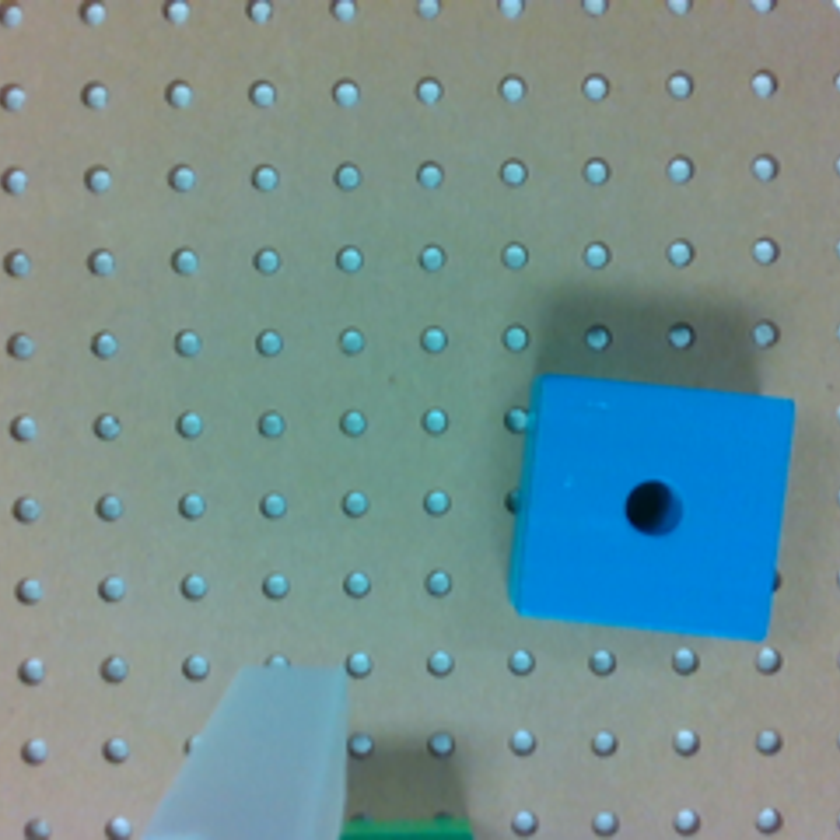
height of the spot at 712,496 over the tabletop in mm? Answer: 29 mm
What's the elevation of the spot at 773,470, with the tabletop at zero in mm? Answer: 28 mm
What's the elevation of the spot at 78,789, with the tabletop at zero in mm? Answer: 0 mm
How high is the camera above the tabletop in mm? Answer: 323 mm
